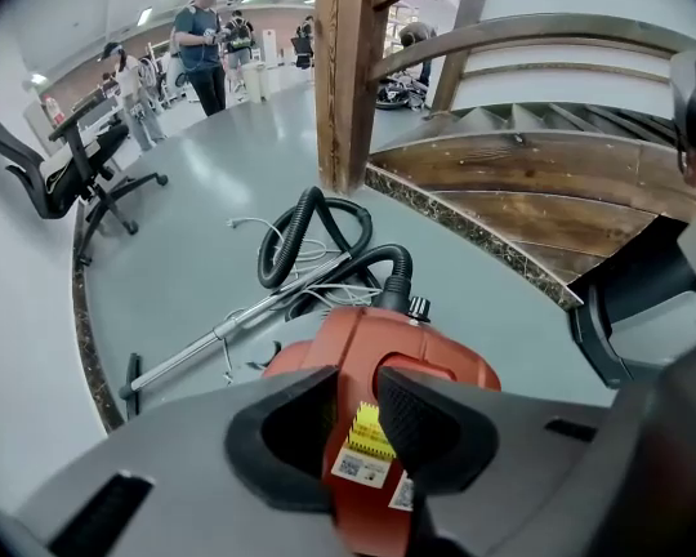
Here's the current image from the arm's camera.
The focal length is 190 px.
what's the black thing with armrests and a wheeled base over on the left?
It's an office chair.

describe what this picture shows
A gripper is held over a red vacuum cleaner with a black hose and metal tube on a grey floor, with a wooden staircase to the right and people in the background.

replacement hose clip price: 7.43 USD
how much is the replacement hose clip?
The replacement hose clip is 7.43 USD.

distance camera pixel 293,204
765 mm.

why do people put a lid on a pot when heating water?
A lid keeps heat and steam in, so the water boils faster.

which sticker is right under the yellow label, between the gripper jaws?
A white sticker with a QR code is just under the yellow label.

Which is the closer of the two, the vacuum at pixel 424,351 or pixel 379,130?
The vacuum at pixel 424,351.

